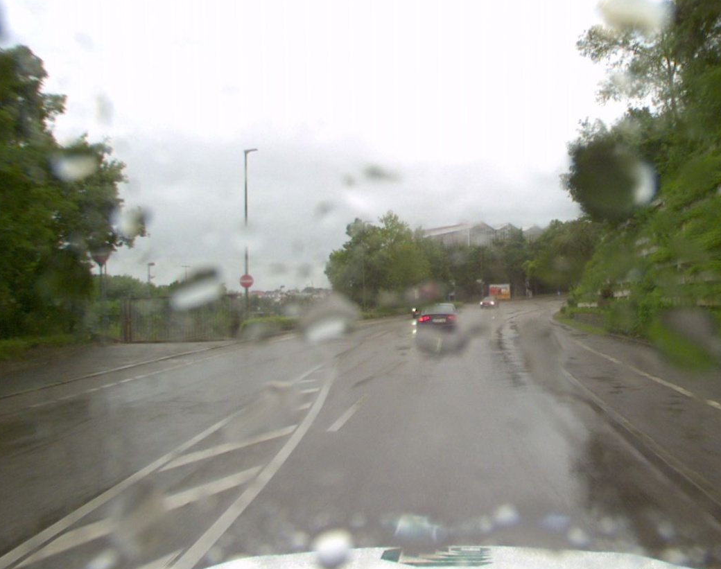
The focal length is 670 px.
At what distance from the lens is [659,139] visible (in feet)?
92.4

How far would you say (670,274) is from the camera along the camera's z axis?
61.6ft

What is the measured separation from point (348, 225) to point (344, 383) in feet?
161

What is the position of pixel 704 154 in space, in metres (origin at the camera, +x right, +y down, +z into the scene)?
(10.29, -3.81, 19.11)

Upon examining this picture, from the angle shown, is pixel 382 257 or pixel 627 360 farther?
pixel 382 257

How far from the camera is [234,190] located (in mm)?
30359

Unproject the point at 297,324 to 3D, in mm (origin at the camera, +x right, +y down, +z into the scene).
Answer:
(-2988, 1984, 34234)

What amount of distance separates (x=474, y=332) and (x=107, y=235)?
1275 centimetres

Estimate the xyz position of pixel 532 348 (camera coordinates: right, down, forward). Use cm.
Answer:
(508, 186, 1907)

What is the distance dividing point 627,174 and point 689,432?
1092 inches

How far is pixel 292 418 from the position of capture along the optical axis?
8.34 m

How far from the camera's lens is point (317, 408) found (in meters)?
9.10

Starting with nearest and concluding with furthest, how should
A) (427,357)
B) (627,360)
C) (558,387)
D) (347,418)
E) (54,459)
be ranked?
(54,459), (347,418), (558,387), (627,360), (427,357)

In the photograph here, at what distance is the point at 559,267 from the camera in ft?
151

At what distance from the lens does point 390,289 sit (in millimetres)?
67107

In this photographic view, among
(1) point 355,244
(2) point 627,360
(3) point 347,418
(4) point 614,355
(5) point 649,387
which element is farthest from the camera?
(1) point 355,244

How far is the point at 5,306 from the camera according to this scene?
1743 centimetres

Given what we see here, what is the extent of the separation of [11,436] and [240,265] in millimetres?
23158

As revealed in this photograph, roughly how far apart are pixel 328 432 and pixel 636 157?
26357 millimetres

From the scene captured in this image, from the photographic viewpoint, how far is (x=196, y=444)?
22.7 ft

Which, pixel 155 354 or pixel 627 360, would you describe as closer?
pixel 627 360

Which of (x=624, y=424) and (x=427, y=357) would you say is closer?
(x=624, y=424)

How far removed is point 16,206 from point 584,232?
4190cm
